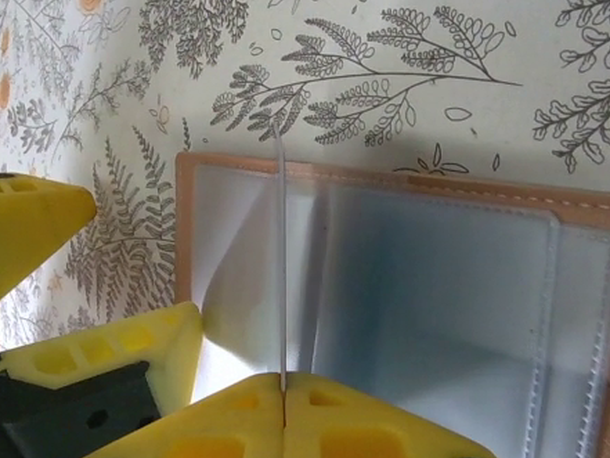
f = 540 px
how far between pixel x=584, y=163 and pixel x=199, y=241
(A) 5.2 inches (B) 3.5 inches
(A) 5.2 inches
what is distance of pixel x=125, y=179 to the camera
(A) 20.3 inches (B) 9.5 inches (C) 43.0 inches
(B) 9.5 inches
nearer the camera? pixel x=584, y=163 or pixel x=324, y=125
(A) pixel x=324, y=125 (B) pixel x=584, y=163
(B) pixel x=584, y=163
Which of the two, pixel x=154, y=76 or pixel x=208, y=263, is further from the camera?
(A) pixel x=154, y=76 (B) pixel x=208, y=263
(A) pixel x=154, y=76
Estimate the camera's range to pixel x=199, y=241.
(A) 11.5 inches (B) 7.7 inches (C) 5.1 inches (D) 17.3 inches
(B) 7.7 inches
